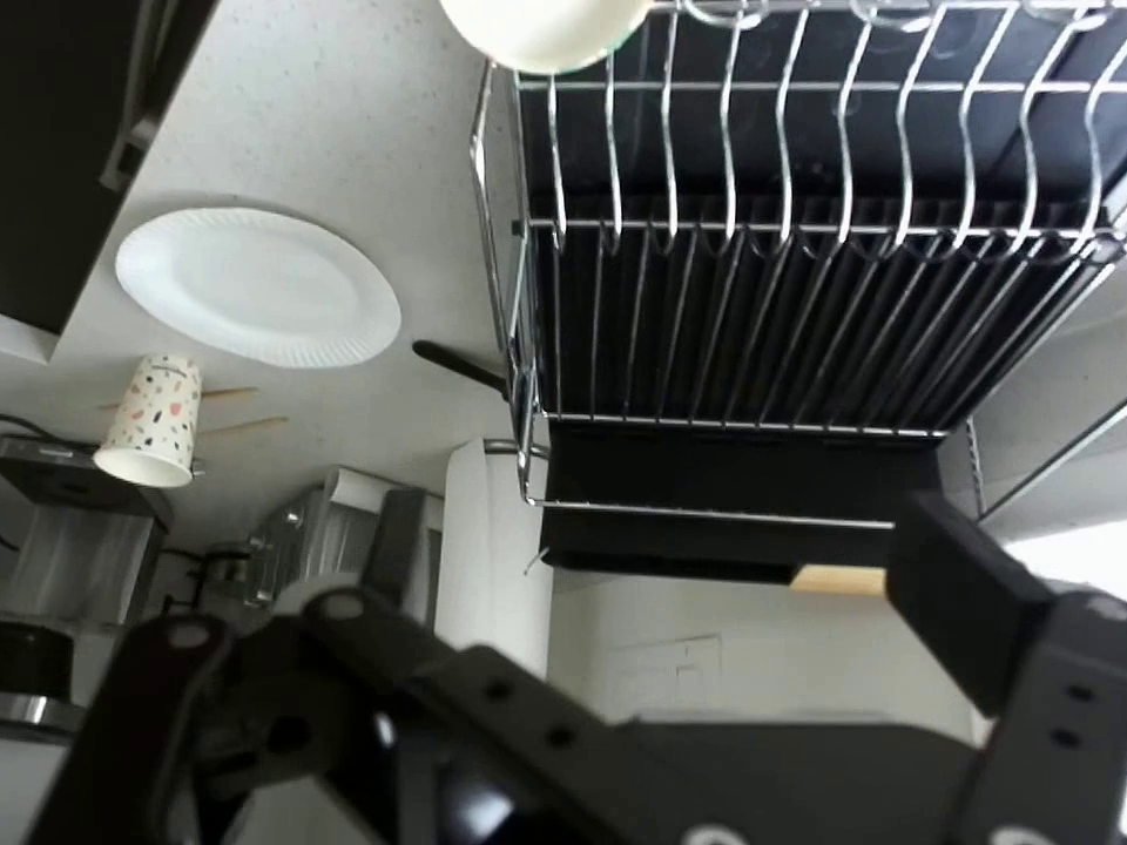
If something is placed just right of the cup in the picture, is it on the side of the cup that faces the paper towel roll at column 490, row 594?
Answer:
yes
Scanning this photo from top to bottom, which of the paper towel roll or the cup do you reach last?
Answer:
the paper towel roll
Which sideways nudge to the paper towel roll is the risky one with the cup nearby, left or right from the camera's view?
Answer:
left
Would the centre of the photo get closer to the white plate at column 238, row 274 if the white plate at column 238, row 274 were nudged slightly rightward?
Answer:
yes
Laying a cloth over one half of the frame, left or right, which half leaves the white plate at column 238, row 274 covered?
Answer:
left
